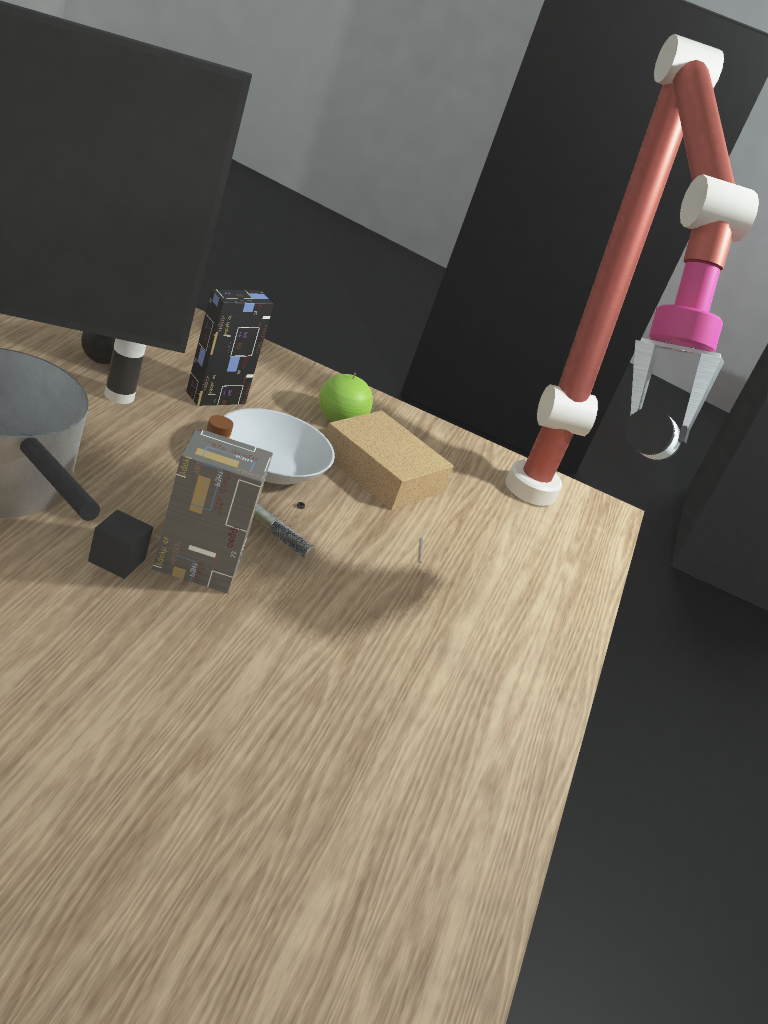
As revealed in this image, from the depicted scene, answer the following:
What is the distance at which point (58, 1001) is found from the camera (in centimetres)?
87.0

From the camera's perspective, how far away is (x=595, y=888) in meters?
2.070

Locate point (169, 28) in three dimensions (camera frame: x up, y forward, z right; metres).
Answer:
(2.007, 4.688, -0.890)

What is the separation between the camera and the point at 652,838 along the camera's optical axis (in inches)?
87.52

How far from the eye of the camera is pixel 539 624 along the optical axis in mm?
1480

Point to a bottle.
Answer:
(124,371)

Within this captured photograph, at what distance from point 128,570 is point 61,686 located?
0.198m

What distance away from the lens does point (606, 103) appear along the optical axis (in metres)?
2.901

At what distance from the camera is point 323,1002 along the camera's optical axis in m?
0.940

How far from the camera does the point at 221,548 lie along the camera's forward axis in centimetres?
129.9

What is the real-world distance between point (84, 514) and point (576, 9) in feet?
7.340

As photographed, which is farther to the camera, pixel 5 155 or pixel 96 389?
pixel 96 389

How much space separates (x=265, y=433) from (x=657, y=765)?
1.267 metres

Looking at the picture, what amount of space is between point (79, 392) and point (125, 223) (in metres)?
0.222

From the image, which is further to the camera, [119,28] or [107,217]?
[119,28]

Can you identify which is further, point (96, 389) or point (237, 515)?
point (96, 389)

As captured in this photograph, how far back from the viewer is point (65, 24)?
4.173 feet

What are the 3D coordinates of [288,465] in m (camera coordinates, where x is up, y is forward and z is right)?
(0.066, 1.599, -0.135)
